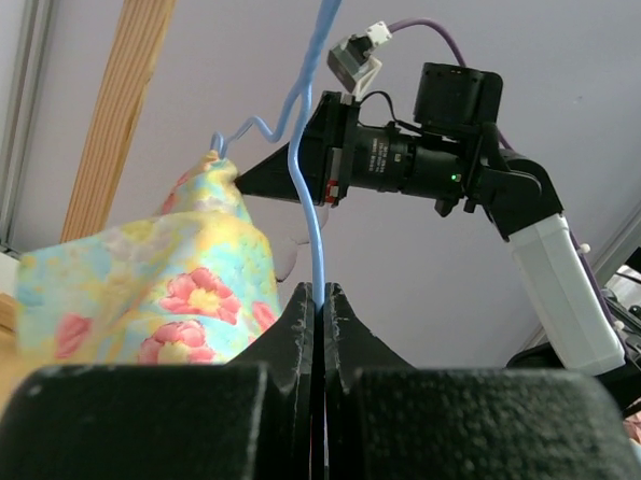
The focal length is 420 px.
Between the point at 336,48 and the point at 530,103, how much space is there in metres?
0.40

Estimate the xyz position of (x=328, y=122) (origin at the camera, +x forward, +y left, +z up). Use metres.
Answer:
(0.357, -0.006, 0.101)

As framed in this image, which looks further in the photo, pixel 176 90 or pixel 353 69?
pixel 176 90

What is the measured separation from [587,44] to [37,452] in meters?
0.76

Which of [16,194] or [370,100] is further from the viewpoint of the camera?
[16,194]

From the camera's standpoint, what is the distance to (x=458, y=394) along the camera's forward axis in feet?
0.10

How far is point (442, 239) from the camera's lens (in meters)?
0.74

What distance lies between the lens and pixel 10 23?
2.127 ft

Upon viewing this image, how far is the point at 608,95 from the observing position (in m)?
0.61

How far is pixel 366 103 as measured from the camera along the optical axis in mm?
671

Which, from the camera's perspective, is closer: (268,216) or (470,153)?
(470,153)

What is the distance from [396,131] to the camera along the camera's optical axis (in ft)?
1.25

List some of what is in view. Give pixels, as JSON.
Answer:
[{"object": "skirt", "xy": [149, 293]}]

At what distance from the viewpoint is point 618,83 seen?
60.5 cm

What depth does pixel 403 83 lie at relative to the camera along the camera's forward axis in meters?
0.66

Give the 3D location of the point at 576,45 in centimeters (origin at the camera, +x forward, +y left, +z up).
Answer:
(59.9, -37.3, 28.3)

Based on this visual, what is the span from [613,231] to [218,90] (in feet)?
2.28
